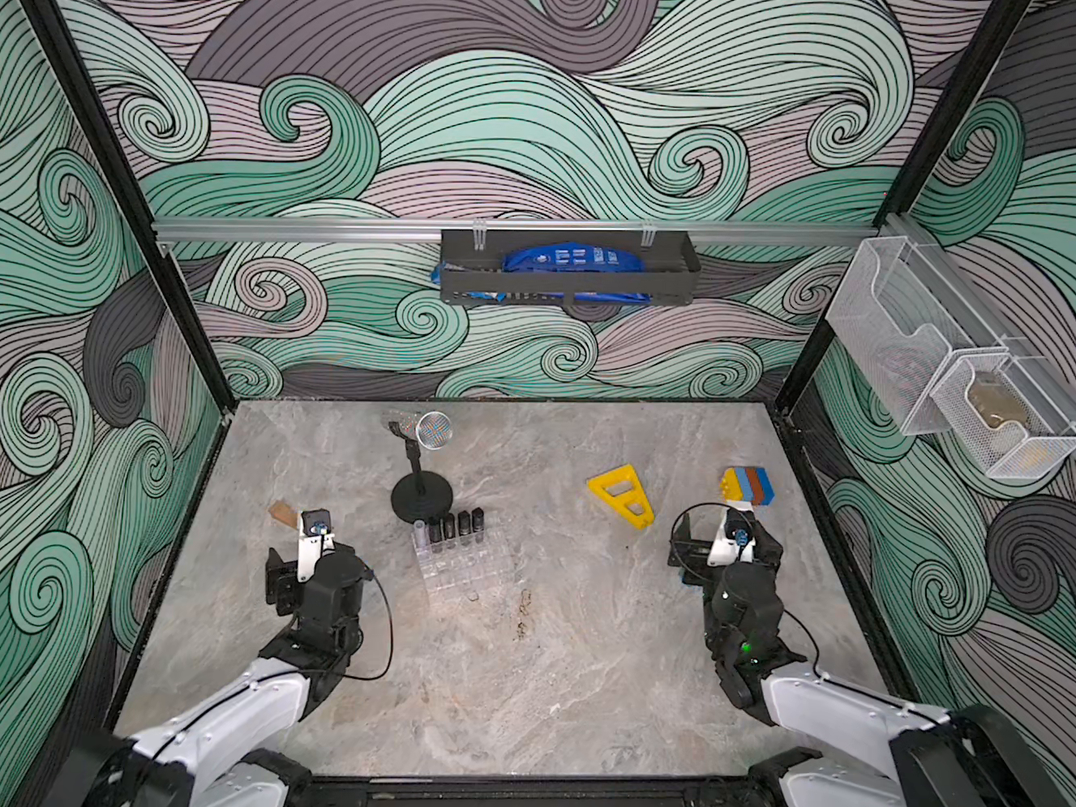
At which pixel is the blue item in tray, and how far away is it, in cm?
(558, 258), 94.5 cm
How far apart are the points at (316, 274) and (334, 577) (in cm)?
62.0
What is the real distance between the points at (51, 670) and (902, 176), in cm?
140.6
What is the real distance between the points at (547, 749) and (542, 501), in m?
0.413
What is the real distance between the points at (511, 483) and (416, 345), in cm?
33.3
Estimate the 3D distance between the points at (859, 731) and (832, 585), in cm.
51.5
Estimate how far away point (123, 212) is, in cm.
92.6
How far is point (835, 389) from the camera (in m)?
1.123
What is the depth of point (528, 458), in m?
1.143
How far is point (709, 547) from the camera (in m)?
0.762
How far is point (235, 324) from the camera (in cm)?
114.8
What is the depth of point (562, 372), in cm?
123.6
